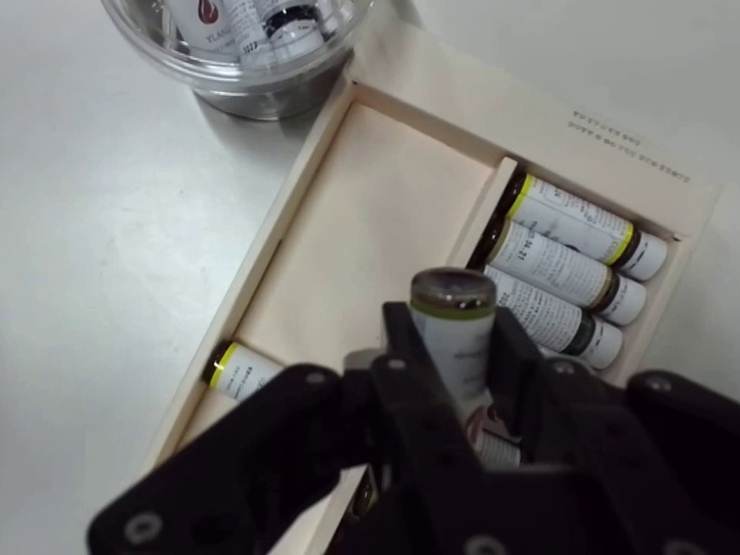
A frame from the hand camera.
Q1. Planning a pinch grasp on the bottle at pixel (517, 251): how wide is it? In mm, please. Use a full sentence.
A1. The physical width of the bottle at pixel (517, 251) comes out to 23 millimeters.

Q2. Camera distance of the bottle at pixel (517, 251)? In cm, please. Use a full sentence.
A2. The bottle at pixel (517, 251) has a depth from the camera of 26.7 centimeters.

